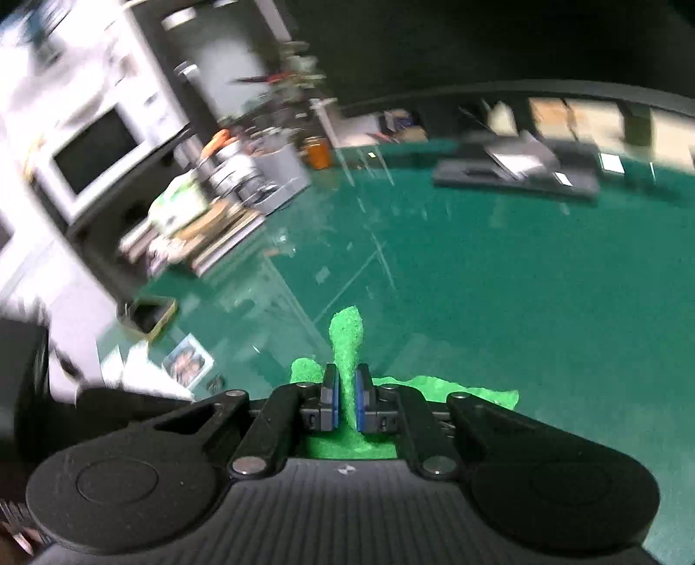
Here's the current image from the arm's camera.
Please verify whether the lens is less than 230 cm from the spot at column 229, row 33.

Yep

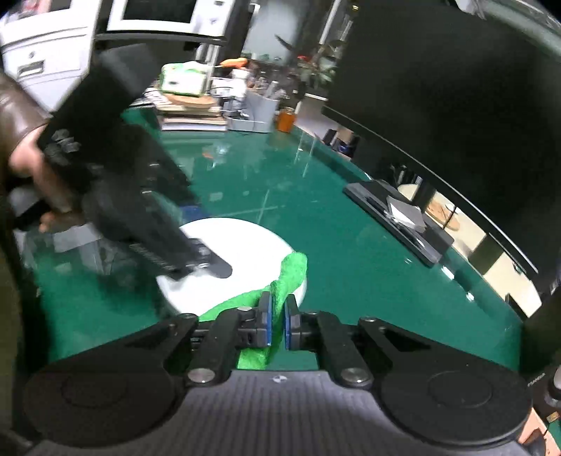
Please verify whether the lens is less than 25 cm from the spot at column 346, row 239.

Nope

